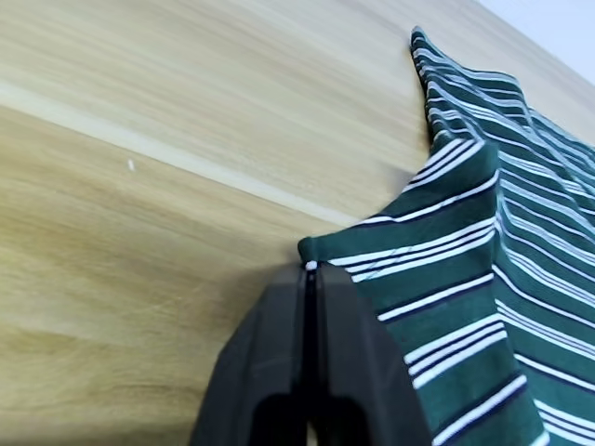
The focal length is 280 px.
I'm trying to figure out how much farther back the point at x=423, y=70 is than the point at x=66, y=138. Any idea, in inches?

It's 5.7 inches deeper.

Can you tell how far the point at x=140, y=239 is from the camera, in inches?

About 3.3 inches.

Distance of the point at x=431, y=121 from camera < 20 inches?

yes

